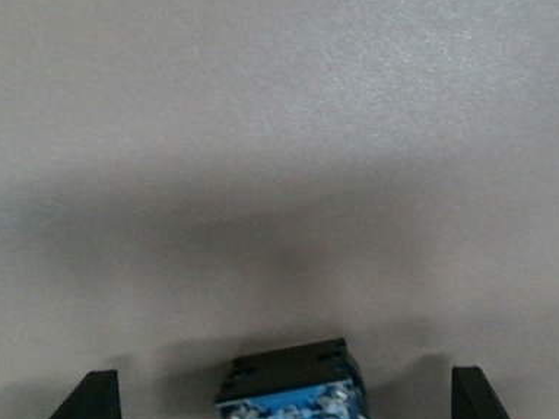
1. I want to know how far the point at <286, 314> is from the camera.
16.2 cm
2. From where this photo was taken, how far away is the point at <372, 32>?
15.0 cm
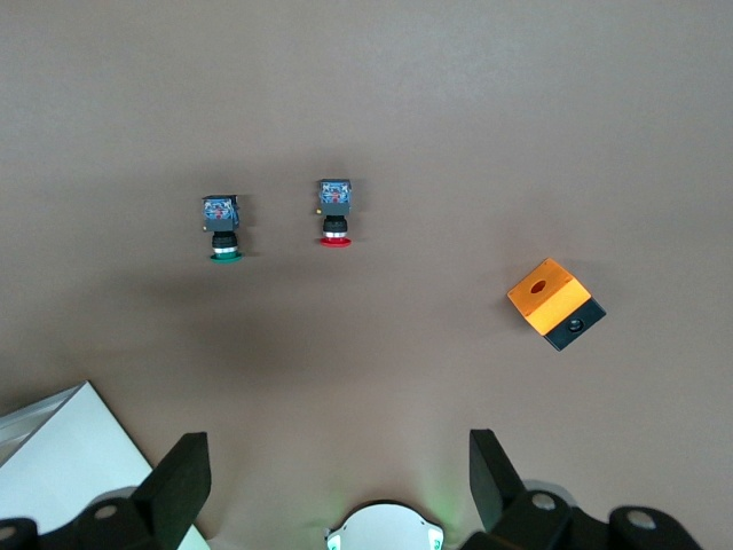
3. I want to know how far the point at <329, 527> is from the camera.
73.4 cm
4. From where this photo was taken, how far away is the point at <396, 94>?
49.5 cm
